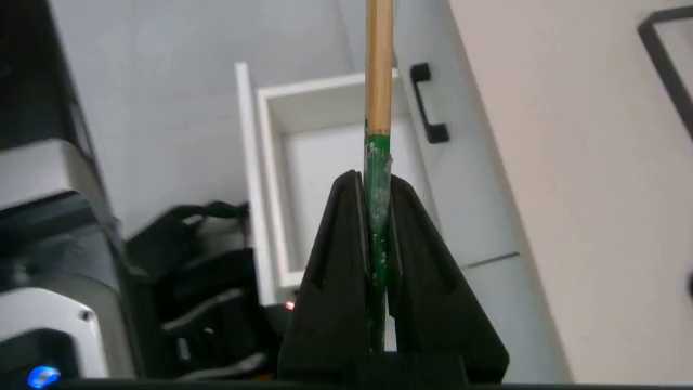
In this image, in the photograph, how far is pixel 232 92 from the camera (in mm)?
1196

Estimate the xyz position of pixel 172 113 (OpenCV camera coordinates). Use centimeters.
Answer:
(-58.5, -28.3, 120.0)

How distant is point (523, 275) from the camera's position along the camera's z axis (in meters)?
0.267

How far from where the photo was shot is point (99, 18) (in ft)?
4.377

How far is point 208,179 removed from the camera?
1125 mm

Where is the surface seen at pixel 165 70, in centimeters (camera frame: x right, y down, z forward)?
(-63.6, -44.4, 124.5)

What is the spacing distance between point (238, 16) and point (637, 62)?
127.7 centimetres

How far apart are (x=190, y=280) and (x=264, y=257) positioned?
37.8 centimetres

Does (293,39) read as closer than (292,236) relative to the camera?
No

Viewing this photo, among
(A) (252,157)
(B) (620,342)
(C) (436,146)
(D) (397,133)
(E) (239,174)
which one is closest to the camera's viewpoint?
(B) (620,342)

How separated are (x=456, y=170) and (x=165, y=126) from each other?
1109mm

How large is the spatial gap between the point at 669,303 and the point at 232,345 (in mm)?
796

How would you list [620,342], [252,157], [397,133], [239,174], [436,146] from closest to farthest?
1. [620,342]
2. [436,146]
3. [252,157]
4. [397,133]
5. [239,174]

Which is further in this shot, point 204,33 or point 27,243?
point 204,33

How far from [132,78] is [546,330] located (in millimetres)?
1439

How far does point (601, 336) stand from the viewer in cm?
24.2

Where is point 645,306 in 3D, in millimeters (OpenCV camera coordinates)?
(212, 77, 250)

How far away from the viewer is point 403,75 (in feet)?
1.735

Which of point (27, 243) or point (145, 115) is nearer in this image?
point (27, 243)

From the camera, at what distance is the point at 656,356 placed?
0.241m

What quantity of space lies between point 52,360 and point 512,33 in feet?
1.474

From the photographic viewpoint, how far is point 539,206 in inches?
10.46

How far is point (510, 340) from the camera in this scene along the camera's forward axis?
319 millimetres
